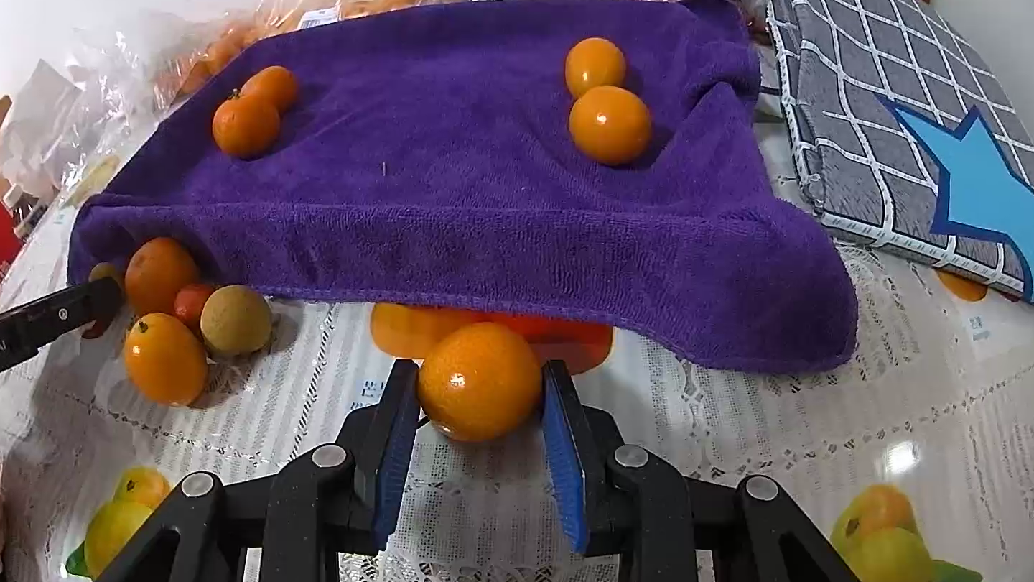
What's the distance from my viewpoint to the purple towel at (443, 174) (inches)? 7.6 inches or so.
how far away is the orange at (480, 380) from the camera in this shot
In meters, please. Roughly 0.104 meters.
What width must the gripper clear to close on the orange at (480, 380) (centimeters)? Maybe 3.2 centimeters.
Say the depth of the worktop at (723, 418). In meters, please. It's 0.109 meters away.
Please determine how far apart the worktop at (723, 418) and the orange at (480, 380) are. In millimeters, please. Straight line: 73 millimeters.
